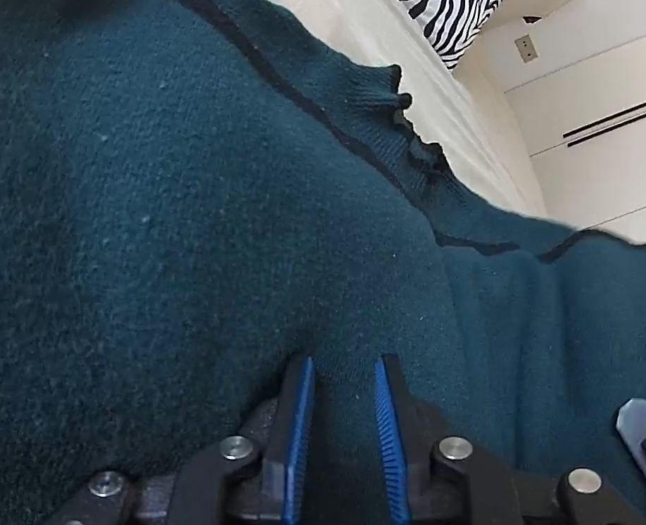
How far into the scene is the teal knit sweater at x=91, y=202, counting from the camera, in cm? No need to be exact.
9 cm

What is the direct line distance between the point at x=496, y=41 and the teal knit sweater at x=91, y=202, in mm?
2369 mm

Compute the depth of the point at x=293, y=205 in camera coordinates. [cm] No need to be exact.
14 cm

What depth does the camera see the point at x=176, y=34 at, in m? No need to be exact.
0.12 m

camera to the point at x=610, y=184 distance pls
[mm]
1730 mm

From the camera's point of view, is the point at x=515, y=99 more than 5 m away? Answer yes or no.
no

